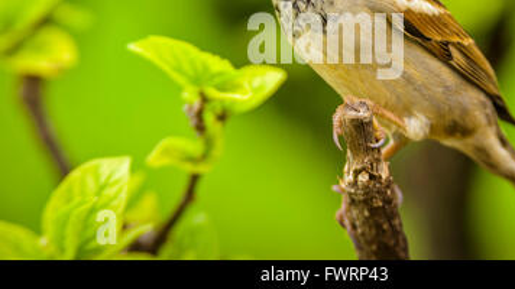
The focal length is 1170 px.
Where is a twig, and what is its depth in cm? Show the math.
Pixel: (369, 191)
Edges: (352, 103), (382, 259)
Apparent span = sqrt((382 - 352)^2 + (259 - 103)^2) = 159 px
Actual span ≈ 4.3 cm
Distance from the camera = focal length * actual span / apparent span = 1170 * 4.3 / 159 = 31.6 cm
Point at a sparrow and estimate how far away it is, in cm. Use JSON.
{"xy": [433, 38], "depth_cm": 36.2}
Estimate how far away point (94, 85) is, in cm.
48.5
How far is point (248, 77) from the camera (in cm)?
29.9
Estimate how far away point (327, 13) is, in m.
0.338
